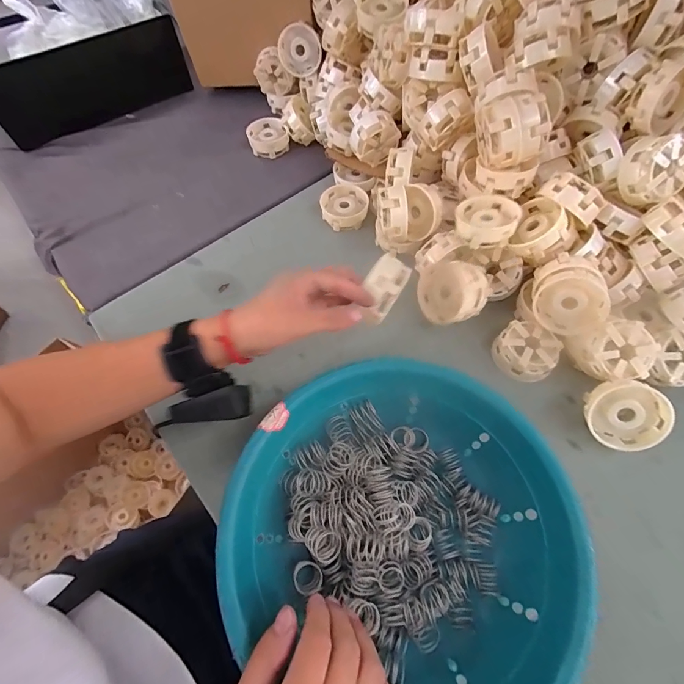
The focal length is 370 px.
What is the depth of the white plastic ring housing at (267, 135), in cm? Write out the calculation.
Opposite edges: (247, 138), (289, 138)
Actual span ≈ 7.0 cm
Span in the image = 289 − 247 = 42 px
Distance from the camera = focal length × actual span / span in the image = 370 × 7.0 / 42 = 61.7 cm
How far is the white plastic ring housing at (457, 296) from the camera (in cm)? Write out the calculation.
Opposite edges: (416, 292), (489, 292)
Actual span ≈ 8.3 cm
Span in the image = 489 − 416 = 73 px
Distance from the camera = focal length × actual span / span in the image = 370 × 8.3 / 73 = 42.1 cm
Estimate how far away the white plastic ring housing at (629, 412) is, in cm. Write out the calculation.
Opposite edges: (583, 415), (675, 415)
Actual span ≈ 9.0 cm
Span in the image = 675 − 583 = 92 px
Distance from the camera = focal length × actual span / span in the image = 370 × 9.0 / 92 = 36.2 cm
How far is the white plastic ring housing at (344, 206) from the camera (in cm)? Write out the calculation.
Opposite edges: (343, 180), (342, 230)
Actual span ≈ 7.2 cm
Span in the image = √((343 − 342)² + (230 − 180)²) = 50 px
Distance from the camera = focal length × actual span / span in the image = 370 × 7.2 / 50 = 53.3 cm
